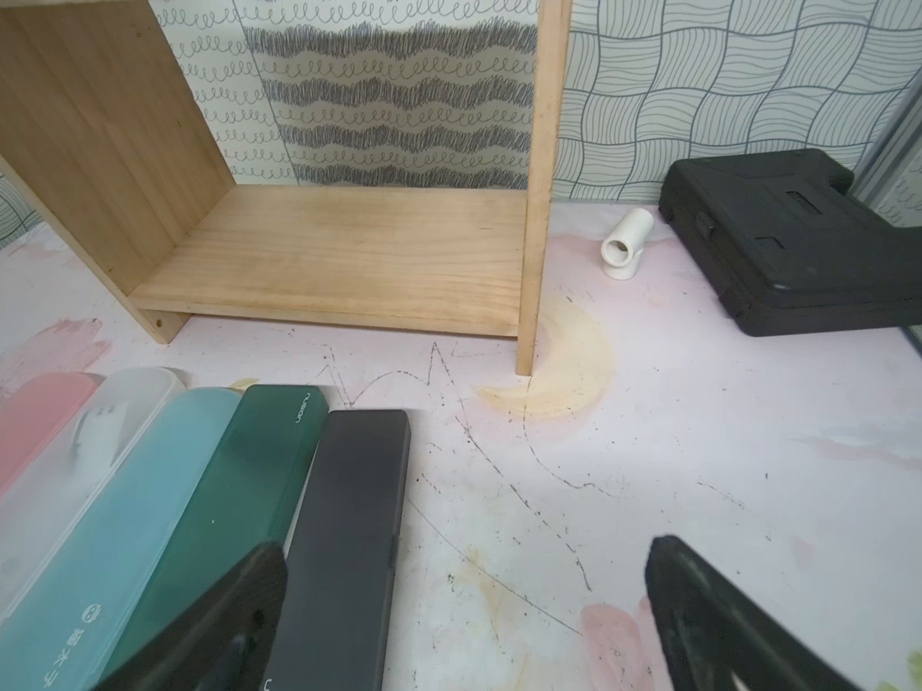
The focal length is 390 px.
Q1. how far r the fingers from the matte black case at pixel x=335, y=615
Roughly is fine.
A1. 19 cm

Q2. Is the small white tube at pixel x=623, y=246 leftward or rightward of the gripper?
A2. right

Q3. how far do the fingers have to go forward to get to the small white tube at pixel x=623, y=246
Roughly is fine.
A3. 35 cm

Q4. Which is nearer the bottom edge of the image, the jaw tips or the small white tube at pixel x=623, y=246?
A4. the jaw tips

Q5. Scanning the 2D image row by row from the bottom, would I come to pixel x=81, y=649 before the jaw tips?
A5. yes

